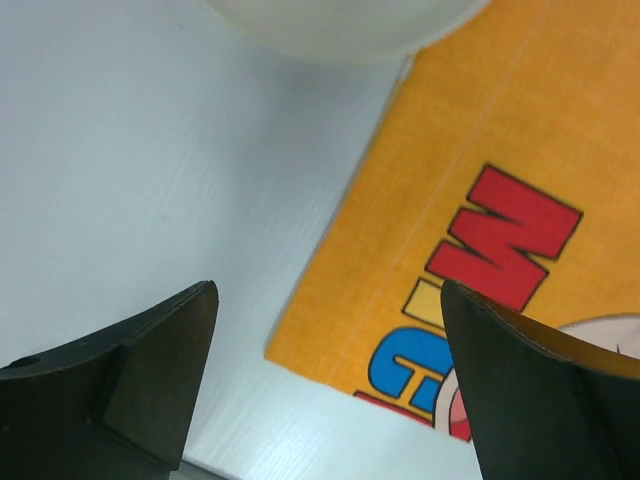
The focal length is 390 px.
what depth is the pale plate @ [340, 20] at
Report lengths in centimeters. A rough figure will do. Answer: 21
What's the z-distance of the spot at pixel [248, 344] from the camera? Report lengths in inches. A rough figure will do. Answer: 10
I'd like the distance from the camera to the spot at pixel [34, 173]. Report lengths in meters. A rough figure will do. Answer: 0.23
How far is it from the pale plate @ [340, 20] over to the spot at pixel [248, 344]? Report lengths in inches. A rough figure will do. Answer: 8
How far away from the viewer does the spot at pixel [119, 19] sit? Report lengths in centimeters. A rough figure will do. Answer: 21
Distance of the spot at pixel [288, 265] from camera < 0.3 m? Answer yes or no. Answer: yes
